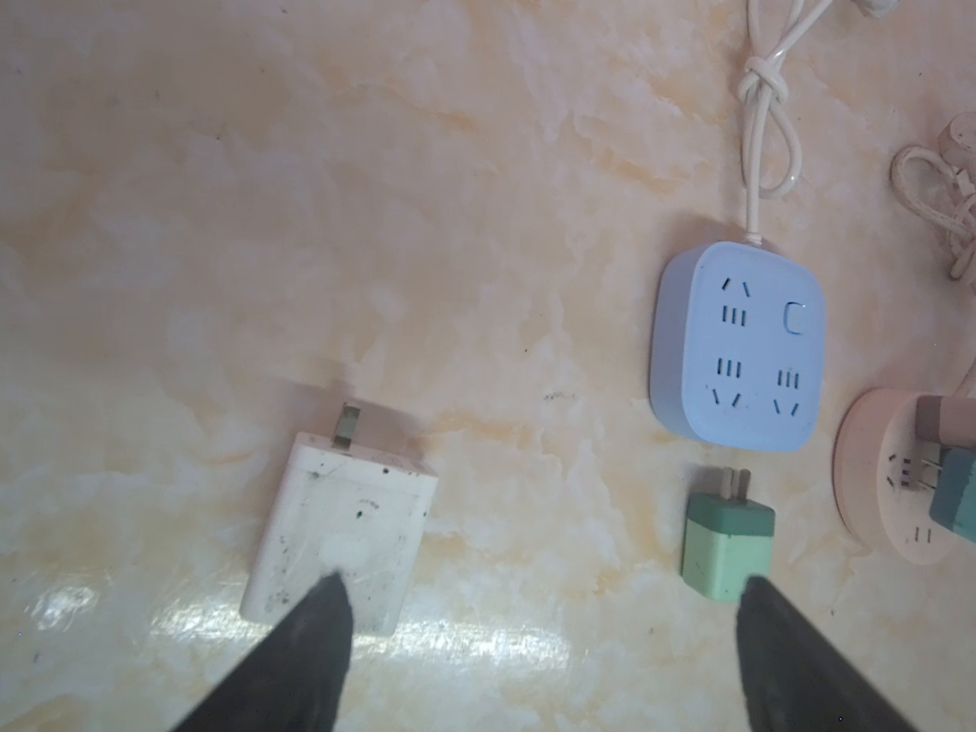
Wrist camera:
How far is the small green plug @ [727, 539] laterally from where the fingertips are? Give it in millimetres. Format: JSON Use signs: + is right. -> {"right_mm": 98}
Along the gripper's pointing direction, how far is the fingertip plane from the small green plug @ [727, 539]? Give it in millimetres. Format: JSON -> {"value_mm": 117}
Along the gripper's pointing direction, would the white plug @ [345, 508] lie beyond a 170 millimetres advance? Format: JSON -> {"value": false}
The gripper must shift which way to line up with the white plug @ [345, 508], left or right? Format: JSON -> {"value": "left"}
